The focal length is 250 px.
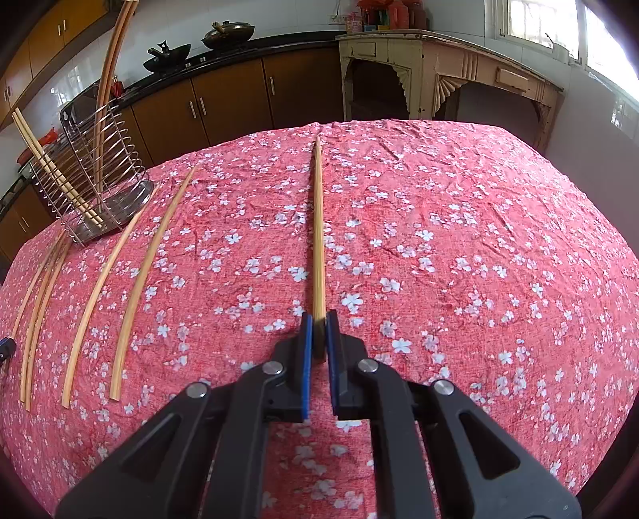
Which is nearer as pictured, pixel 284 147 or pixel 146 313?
pixel 146 313

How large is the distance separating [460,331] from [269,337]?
4.18 inches

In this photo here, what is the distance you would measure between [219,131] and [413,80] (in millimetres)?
1043

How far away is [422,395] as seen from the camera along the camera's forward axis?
0.218ft

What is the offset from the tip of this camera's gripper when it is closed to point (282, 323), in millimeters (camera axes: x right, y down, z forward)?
(-21, -2, 2)

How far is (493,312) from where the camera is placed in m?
0.121

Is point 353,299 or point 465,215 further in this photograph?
point 465,215

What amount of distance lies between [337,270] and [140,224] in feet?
0.683

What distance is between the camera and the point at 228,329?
130mm

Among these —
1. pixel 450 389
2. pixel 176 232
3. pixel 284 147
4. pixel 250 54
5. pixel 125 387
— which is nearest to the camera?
pixel 450 389

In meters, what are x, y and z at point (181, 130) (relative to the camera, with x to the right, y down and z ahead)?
(-0.741, -0.704, 1.046)

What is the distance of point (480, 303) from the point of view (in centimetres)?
12.6

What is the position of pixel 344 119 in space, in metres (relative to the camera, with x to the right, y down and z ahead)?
(0.145, -0.778, 1.188)

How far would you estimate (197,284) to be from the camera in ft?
0.497

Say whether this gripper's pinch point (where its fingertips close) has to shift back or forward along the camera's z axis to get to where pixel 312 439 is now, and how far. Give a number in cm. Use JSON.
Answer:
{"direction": "back", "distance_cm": 3.9}

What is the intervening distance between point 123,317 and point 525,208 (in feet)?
1.229

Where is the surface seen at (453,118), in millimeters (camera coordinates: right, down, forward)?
(906, -952, 1264)

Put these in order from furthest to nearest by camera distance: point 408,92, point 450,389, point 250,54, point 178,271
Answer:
point 250,54
point 408,92
point 178,271
point 450,389

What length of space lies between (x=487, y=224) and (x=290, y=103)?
1.279 m

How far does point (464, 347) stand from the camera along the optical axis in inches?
4.34

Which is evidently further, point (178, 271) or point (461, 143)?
point (461, 143)

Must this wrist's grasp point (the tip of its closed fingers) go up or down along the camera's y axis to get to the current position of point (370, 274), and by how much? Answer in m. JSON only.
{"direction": "up", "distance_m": 0.028}

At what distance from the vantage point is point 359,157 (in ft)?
0.809

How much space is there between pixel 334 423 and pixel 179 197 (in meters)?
0.242

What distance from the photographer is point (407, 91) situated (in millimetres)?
540

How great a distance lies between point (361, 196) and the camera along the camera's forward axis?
201 millimetres

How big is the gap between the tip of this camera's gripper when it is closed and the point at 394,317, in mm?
41
